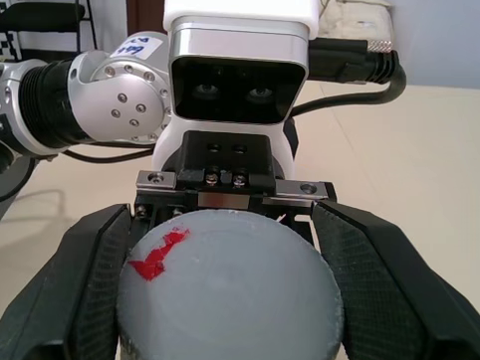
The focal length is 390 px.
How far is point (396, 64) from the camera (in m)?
0.139
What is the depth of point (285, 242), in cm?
9.1
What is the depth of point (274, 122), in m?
0.150
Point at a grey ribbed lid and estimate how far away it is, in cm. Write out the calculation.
Position in the image: (229, 308)
Endpoints: (118, 314), (343, 314)
Apparent span = 343 - 118 = 225 px
Actual span ≈ 4.4 cm
Distance from the camera = focal length · actual span / apparent span = 390 · 4.4 / 225 = 7.6 cm
